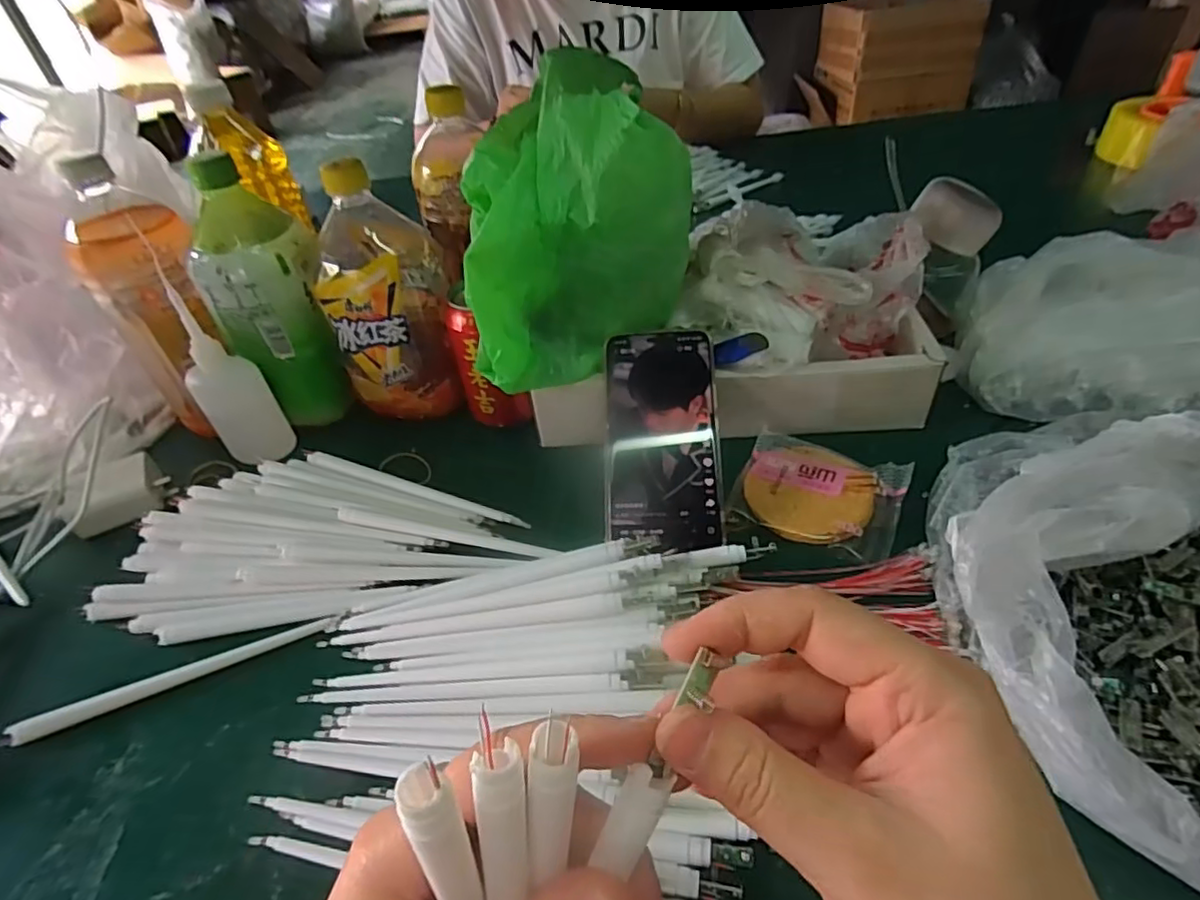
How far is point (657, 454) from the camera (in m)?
0.421
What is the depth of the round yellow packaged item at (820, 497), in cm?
42.9
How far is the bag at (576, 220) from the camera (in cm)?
41.5
